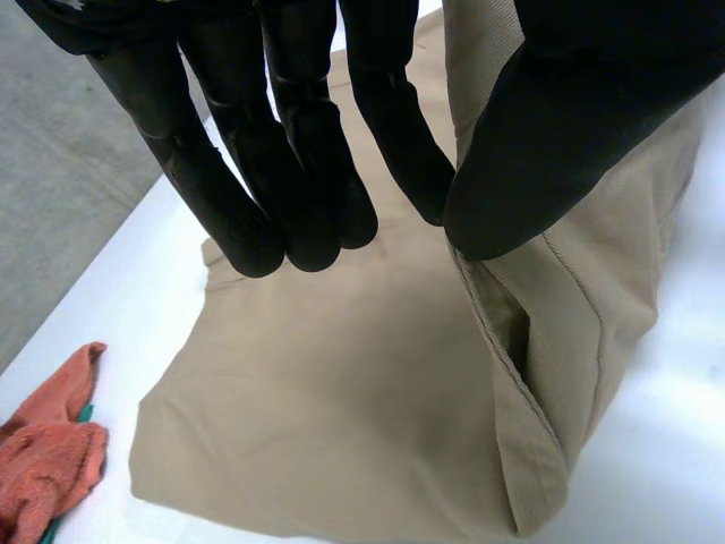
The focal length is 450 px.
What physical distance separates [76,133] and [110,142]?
47 millimetres

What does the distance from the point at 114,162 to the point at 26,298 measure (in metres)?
0.24

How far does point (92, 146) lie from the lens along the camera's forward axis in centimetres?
67.3

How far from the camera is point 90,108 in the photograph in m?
0.66

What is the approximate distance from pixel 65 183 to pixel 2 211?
0.09m

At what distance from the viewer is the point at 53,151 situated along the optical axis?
63.9 cm

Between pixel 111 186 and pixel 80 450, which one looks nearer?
pixel 80 450

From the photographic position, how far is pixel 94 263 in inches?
26.14

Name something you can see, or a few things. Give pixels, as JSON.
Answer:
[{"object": "tan garment", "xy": [341, 421]}, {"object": "orange cloth", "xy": [45, 455]}]

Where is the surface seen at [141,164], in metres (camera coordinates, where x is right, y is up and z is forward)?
(-0.367, 0.183, 0.729)

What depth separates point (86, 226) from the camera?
2.259 feet

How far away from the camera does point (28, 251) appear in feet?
2.10

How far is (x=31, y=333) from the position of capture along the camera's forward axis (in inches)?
25.91

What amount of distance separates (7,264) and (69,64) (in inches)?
11.76

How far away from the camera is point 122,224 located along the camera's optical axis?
2.380 feet

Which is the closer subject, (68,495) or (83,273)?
(68,495)

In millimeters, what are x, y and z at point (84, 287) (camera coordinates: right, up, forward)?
(-395, -16, 624)
